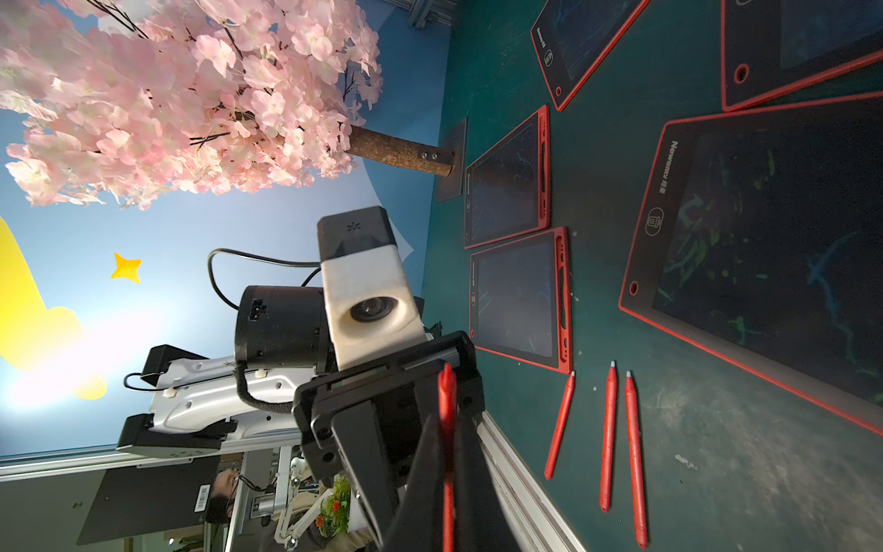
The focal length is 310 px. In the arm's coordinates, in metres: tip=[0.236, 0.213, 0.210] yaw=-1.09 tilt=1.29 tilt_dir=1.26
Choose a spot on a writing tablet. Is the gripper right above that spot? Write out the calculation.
Writing tablet: pixel (755, 269)
Spot straight below the gripper: (789, 402)
Error right in the picture ~ 0.002 m
Error up in the picture ~ 0.069 m
Picture right, in the arm's axes = (cos(yaw), sin(yaw)) = (cos(-1.09), sin(-1.09)) = (0.462, -0.887)
Picture up, in the arm's axes = (-sin(yaw), cos(yaw)) = (0.887, 0.462)
Move = error right * picture right + error up * picture up = 0.002 * (0.462, -0.887) + 0.069 * (0.887, 0.462) = (0.062, 0.030) m
Goal = tip + move = (0.236, 0.213) + (0.062, 0.030) = (0.298, 0.243) m
Length of the move = sqrt(0.062**2 + 0.030**2) = 0.069 m
Lined up (within 0.02 m)? 0.069 >= 0.02, so no
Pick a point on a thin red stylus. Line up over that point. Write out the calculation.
Thin red stylus: pixel (639, 507)
Spot straight below the gripper: (789, 402)
Error right in the picture ~ -0.103 m
Error up in the picture ~ -0.081 m
Picture right, in the arm's axes = (cos(yaw), sin(yaw)) = (cos(-1.09), sin(-1.09)) = (0.462, -0.887)
Picture up, in the arm's axes = (-sin(yaw), cos(yaw)) = (0.887, 0.462)
Move = error right * picture right + error up * picture up = -0.103 * (0.462, -0.887) + (-0.081) * (0.887, 0.462) = (-0.119, 0.054) m
Goal = tip + move = (0.236, 0.213) + (-0.119, 0.054) = (0.117, 0.267) m
Length of the move = sqrt((-0.119)**2 + 0.054**2) = 0.131 m
Already lined up (within 0.02 m)? 0.131 >= 0.02, so no
